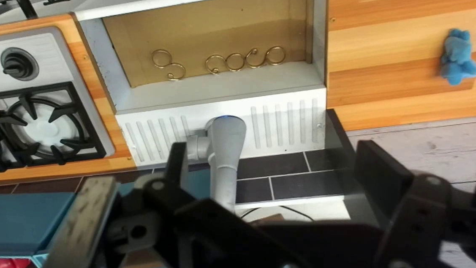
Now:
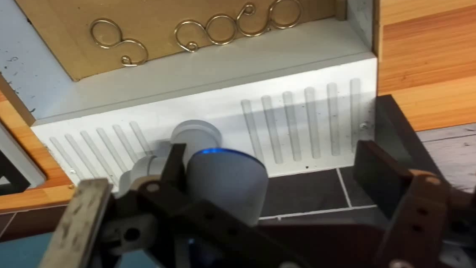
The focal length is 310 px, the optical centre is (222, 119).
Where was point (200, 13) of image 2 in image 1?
[223, 51]
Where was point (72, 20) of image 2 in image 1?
[142, 49]
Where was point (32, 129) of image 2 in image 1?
[115, 116]
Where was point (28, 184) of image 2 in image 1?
[105, 153]
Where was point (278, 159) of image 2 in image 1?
[269, 144]
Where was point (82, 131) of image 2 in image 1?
[148, 120]
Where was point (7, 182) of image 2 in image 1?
[95, 150]
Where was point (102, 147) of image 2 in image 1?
[158, 131]
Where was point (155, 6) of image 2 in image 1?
[198, 45]
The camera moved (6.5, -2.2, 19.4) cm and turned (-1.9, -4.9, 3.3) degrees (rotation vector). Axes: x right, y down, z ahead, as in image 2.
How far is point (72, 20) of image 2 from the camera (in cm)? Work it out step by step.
Match in image 1: (142, 49)
Lens distortion: small
With the camera's turn undone = (142, 49) rotated by (1.9, 4.9, -3.3) degrees = (165, 43)
Disparity in x = 165 - 72 = 93 px
Pixels from centre = 165 - 222 = -57 px
Depth = (focal length × move right - pixels from centre × move ahead) / disparity = (310 × 6.5 - (-57) × 19.4) / 93 = (2015 - (-1105.8)) / 93 = 3120.8 / 93 = 33.6 cm
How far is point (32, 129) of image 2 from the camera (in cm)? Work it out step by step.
Match in image 1: (115, 116)
Lens distortion: small
With the camera's turn undone = (115, 116) rotated by (1.9, 4.9, -3.3) degrees = (144, 111)
Disparity in x = 144 - 32 = 112 px
Pixels from centre = 144 - 222 = -78 px
Depth = (focal length × move right - pixels from centre × move ahead) / disparity = (310 × 6.5 - (-78) × 19.4) / 112 = (2015 - (-1513.2)) / 112 = 3528.2 / 112 = 31.5 cm
